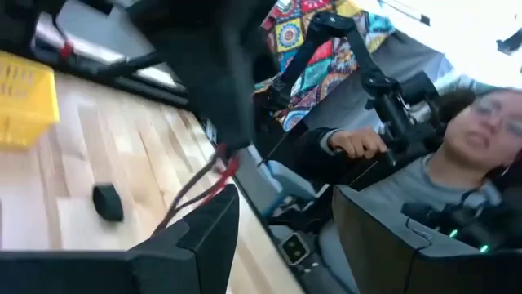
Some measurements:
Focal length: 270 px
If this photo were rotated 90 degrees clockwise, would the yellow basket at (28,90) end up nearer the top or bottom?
top

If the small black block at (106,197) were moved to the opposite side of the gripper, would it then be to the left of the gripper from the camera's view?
no

